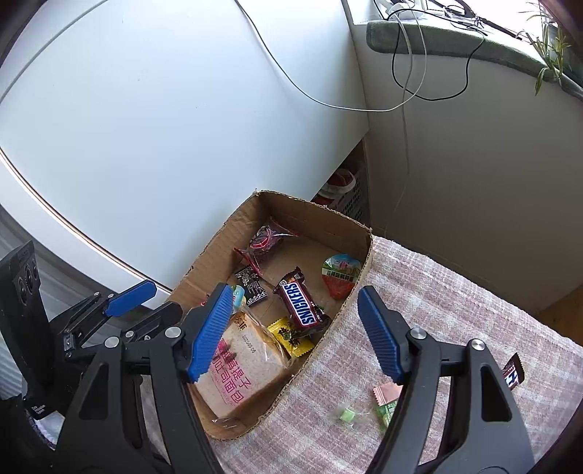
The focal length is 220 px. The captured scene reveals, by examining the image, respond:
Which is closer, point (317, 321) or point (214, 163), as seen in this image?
point (317, 321)

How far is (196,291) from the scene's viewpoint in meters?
0.264

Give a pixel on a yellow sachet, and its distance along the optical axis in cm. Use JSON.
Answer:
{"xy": [291, 337], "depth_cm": 21.4}

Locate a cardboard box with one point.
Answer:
[364,251]

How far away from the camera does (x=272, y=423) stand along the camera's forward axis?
0.580 ft

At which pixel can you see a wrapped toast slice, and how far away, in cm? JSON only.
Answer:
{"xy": [237, 379], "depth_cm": 17.3}

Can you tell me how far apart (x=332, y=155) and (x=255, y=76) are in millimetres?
277

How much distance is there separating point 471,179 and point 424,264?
0.399 meters

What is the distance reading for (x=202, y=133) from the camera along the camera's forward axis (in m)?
0.258

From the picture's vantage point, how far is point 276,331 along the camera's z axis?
22.1cm

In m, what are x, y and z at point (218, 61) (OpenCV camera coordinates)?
(-0.097, -0.219, 0.219)

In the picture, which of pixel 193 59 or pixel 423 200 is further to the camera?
pixel 423 200

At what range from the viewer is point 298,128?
0.384m

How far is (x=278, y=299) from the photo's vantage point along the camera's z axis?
0.259 metres

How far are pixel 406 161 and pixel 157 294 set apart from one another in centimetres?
65.1

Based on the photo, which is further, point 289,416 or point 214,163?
point 214,163

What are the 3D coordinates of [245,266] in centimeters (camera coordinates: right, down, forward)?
(-6.4, 5.0, 29.9)

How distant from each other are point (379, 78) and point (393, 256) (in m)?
0.434

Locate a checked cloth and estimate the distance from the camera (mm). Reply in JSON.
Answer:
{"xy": [455, 310], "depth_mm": 184}

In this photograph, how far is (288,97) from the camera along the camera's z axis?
1.090 feet

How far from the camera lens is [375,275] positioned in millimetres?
240

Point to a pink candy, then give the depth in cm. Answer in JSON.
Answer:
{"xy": [388, 393], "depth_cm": 16.4}
